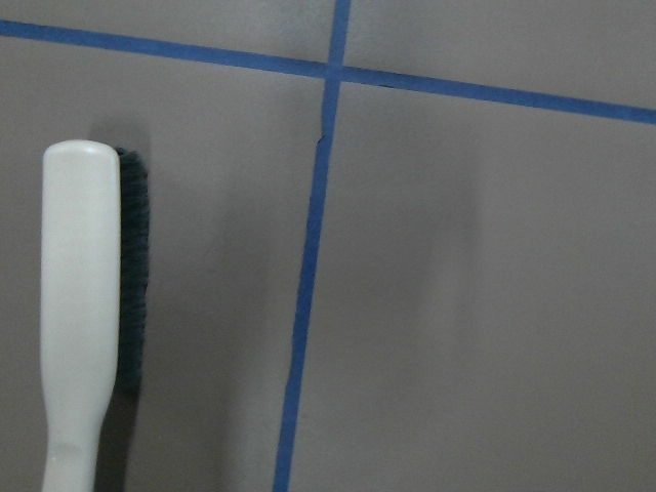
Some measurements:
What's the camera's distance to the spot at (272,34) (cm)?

30.6 cm.

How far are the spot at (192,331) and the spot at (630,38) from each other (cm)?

35.2 cm.

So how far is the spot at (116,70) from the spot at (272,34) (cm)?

10.2 cm.

